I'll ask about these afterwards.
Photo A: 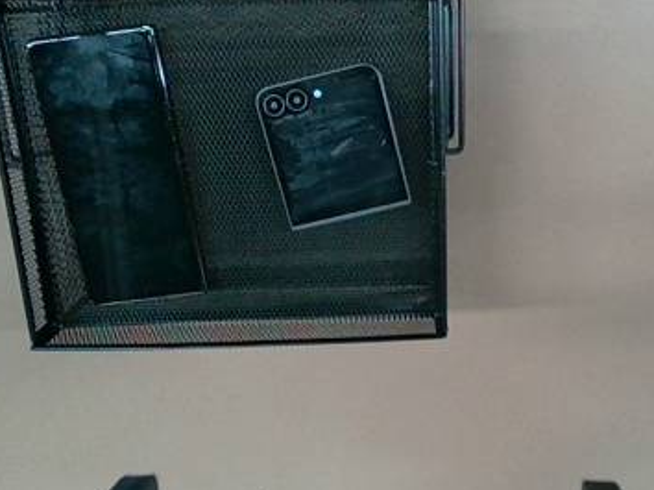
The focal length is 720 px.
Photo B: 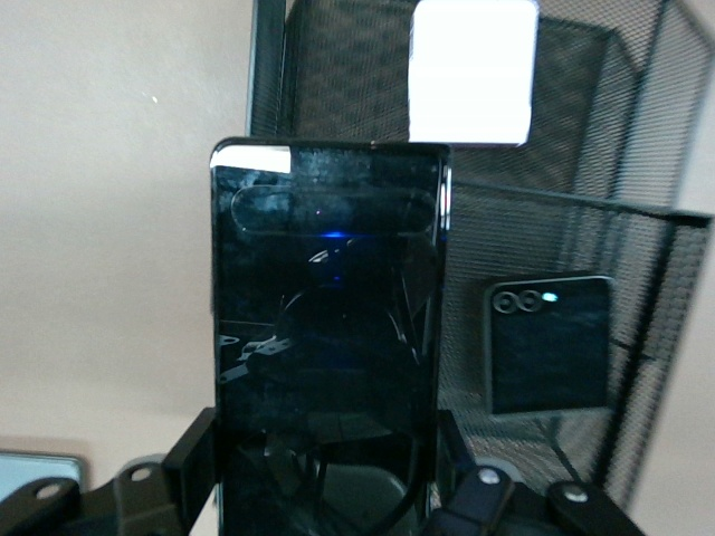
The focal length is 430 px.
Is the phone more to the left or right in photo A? Left
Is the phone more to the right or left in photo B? Right
